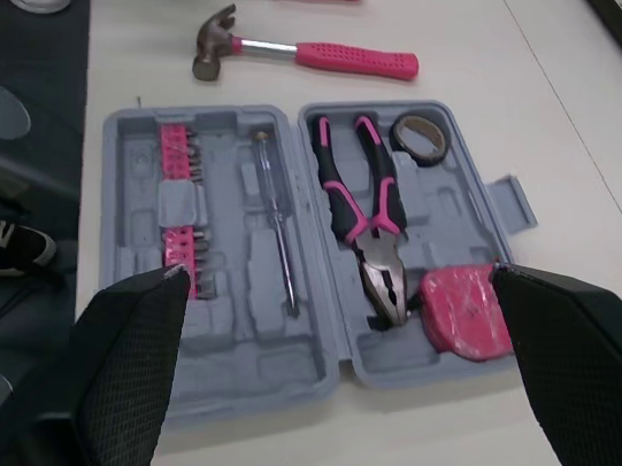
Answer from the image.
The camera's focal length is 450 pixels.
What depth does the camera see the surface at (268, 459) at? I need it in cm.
23.1
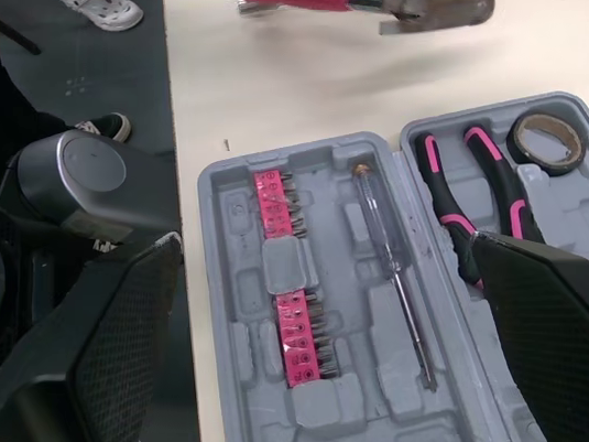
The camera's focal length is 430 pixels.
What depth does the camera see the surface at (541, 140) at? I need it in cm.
26.6
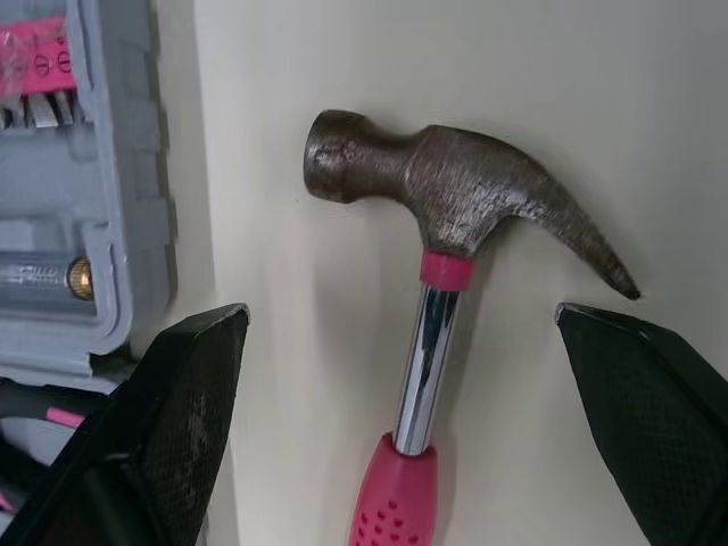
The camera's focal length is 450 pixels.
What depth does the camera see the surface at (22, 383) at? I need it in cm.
13.9
